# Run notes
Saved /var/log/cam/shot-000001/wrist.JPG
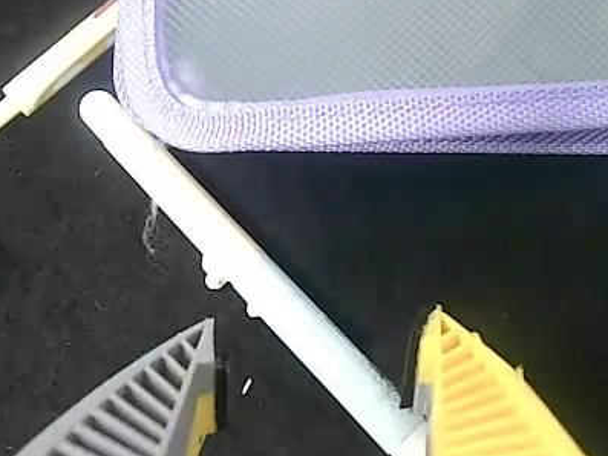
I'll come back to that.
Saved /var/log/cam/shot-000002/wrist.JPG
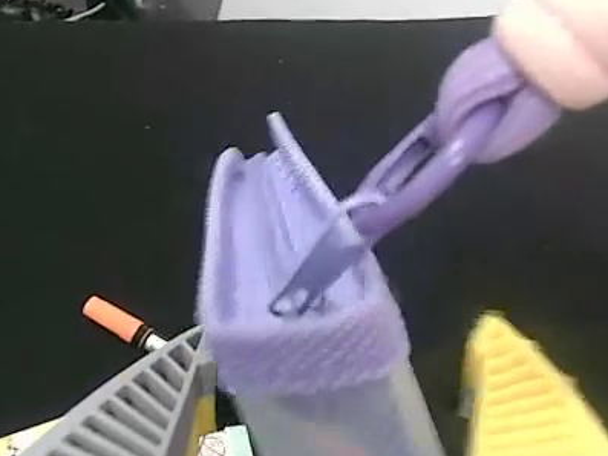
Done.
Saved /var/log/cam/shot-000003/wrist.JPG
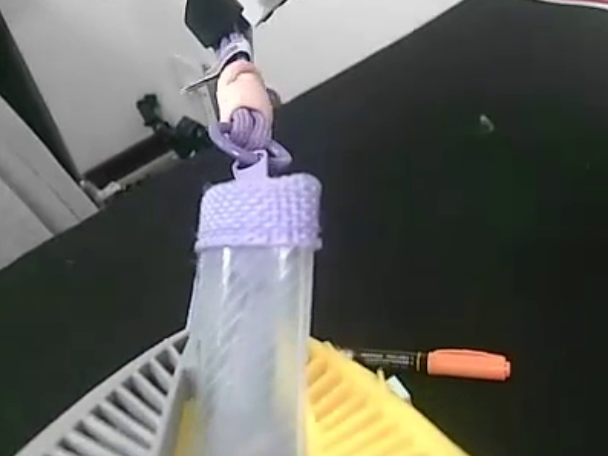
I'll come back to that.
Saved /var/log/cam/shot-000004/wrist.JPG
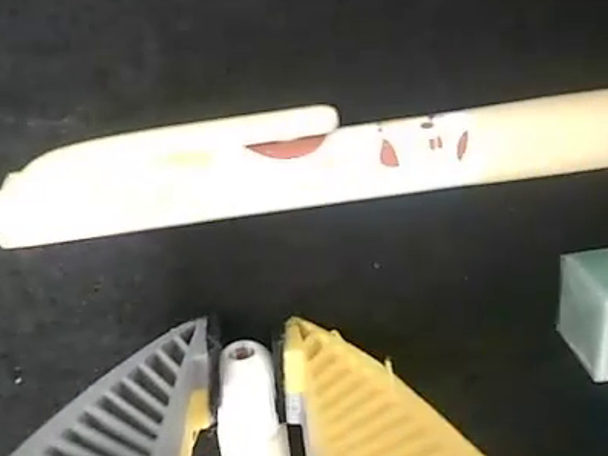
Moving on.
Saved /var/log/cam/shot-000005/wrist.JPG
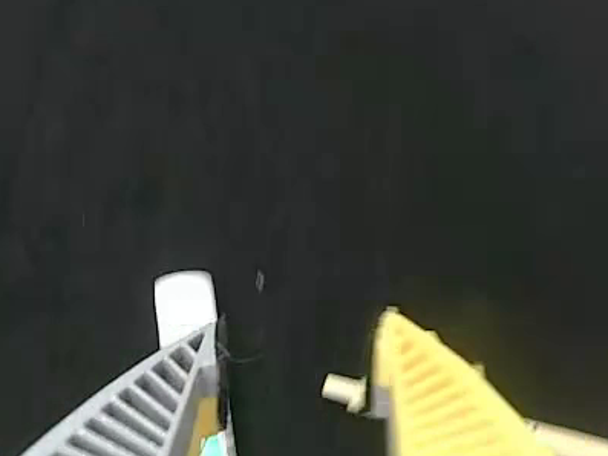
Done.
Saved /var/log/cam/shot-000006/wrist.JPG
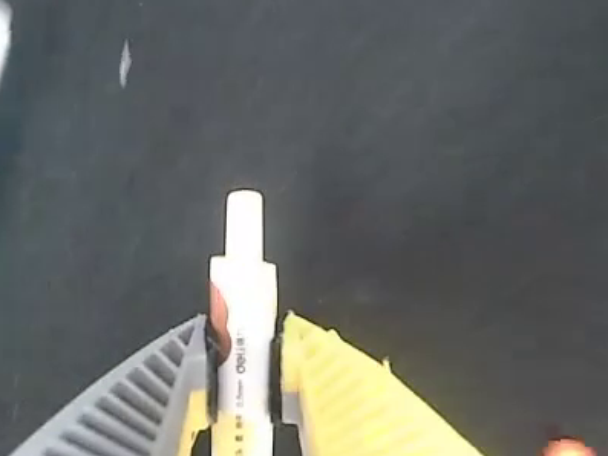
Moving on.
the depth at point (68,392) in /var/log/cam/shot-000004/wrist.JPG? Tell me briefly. The camera is 14.6 cm from point (68,392) in /var/log/cam/shot-000004/wrist.JPG.
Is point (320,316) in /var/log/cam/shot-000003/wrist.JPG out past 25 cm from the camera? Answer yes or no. Yes
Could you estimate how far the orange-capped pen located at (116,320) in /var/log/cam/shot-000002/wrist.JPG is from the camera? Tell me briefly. Estimated at 30.9 cm.
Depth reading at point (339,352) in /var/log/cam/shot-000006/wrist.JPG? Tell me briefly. It's 12.6 cm away.
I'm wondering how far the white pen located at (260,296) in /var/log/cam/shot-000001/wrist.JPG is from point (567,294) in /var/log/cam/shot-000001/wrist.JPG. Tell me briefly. Close to 7.6 cm.
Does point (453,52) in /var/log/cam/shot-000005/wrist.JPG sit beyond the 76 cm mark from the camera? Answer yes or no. No
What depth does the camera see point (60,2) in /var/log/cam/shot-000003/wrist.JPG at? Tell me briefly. 184.3 cm or so.
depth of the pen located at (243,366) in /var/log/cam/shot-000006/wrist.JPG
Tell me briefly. Roughly 13.7 cm from the viewpoint.
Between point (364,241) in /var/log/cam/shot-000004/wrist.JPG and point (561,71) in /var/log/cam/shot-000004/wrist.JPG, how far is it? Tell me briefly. About 4.6 cm, straight-line.
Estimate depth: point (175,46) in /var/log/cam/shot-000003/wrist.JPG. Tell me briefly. 188.6 cm.
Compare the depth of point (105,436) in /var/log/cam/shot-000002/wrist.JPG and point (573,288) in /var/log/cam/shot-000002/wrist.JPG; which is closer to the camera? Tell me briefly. Point (105,436) in /var/log/cam/shot-000002/wrist.JPG is closest.
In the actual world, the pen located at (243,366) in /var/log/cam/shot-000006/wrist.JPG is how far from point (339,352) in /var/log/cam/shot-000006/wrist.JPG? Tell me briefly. Around 2.2 cm, point to point.
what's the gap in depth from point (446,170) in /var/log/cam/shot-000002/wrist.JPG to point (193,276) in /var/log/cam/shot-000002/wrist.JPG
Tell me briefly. Something like 23.5 cm.
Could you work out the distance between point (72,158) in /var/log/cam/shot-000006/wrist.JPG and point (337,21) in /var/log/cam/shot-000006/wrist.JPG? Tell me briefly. The distance is about 6.1 cm.
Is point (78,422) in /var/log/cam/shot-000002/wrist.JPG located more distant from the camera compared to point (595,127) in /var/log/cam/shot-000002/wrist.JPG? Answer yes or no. No
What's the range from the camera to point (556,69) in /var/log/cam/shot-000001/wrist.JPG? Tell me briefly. It's roughly 18.0 cm from the lens.
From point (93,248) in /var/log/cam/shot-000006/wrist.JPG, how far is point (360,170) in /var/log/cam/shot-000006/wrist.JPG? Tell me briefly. 6.1 cm
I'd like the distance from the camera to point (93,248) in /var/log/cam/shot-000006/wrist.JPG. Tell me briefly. Approximately 15.1 cm.
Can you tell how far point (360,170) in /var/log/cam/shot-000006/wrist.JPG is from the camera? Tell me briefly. Point (360,170) in /var/log/cam/shot-000006/wrist.JPG sits about 15.5 cm away.
